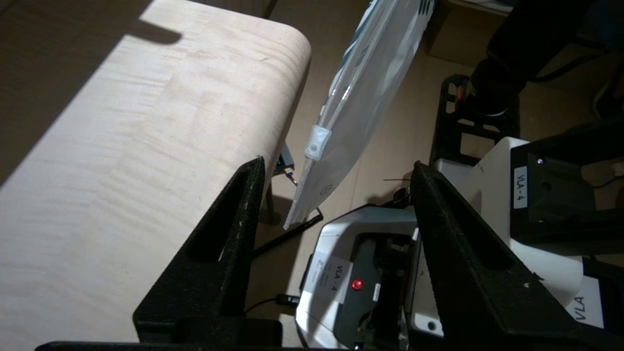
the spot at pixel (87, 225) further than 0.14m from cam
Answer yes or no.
yes
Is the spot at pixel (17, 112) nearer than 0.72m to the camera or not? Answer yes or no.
yes
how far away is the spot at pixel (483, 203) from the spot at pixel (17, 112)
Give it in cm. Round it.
47cm
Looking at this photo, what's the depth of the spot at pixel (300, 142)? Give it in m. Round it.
1.23m
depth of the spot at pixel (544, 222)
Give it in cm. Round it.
24cm
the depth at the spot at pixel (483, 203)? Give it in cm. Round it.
31cm
